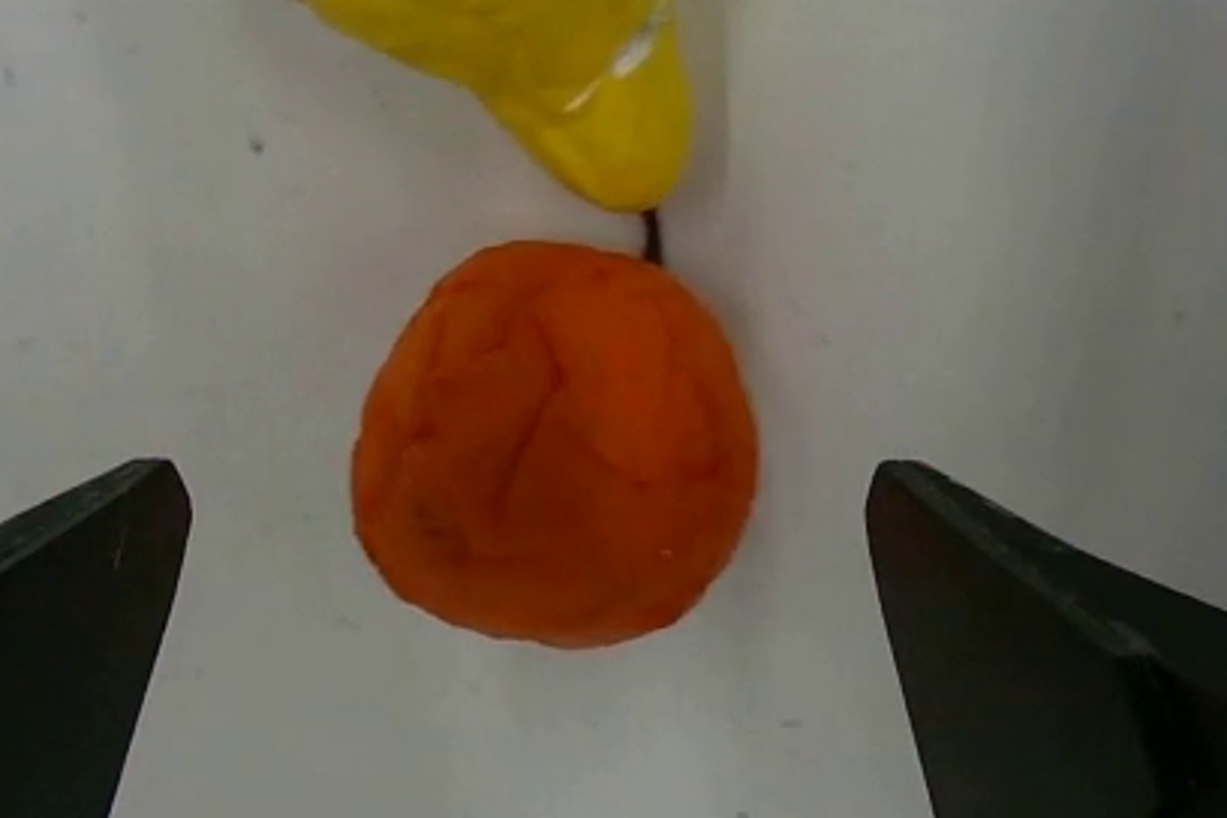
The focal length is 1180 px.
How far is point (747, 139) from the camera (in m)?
0.198
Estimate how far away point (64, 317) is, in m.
0.238
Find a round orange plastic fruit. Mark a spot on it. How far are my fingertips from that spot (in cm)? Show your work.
Where the fingertips would meet: at (520, 490), depth ≈ 14.9 cm
Round orange plastic fruit: at (557, 455), depth ≈ 16.6 cm
Ahead = object depth - fingertip depth = 16.6 - 14.9 = 1.7 cm
Right of the fingertips ≈ 0.5 cm
Down from the fingertips ≈ -0.3 cm
Distance = √(ahead² + right² + down²) = √(1.7² + 0.5² + (-0.3)²) = 1.8 cm
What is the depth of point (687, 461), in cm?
17.1
